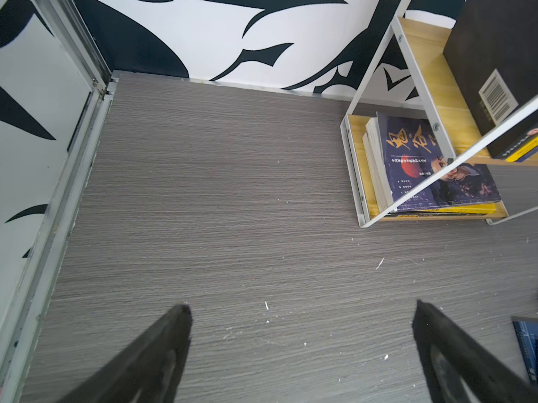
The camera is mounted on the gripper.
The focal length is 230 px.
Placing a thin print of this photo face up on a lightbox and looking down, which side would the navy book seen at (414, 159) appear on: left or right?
right
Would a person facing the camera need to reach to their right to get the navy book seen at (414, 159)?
no
